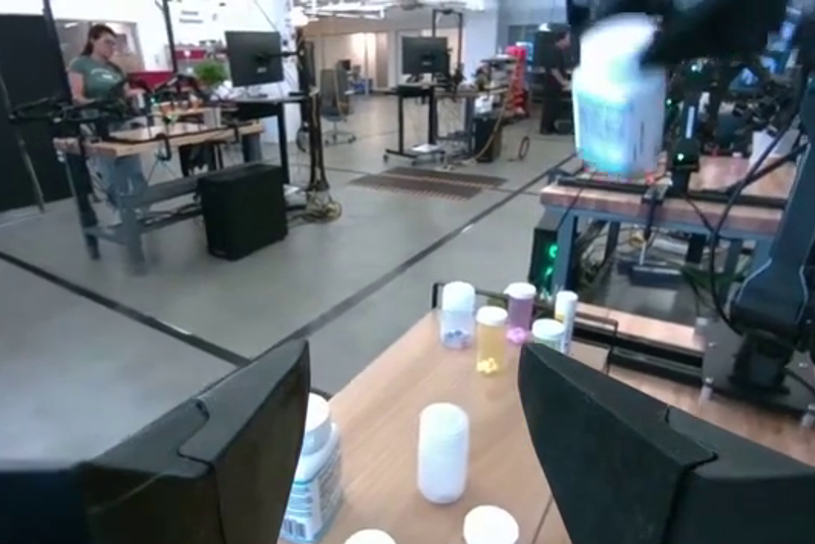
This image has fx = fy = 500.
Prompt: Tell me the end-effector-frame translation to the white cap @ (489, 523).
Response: 45 millimetres to the right / 144 millimetres down / 95 millimetres forward.

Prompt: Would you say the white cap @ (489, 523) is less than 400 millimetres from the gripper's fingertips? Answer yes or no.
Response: Yes.

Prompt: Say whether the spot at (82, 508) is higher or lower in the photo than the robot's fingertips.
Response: Lower.

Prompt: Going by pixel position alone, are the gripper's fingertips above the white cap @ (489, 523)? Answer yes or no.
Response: Yes.

